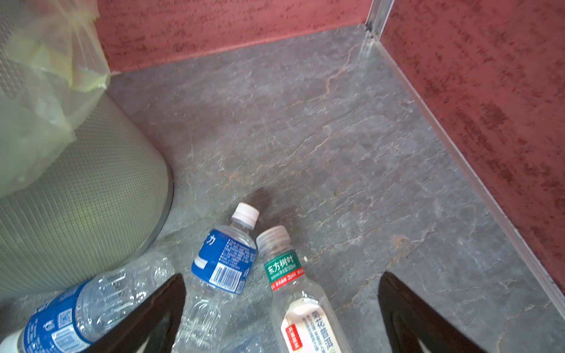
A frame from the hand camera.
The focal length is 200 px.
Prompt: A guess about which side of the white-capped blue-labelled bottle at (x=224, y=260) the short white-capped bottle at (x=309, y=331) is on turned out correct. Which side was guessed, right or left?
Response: right

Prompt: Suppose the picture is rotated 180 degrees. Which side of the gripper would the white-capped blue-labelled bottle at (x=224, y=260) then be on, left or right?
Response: right

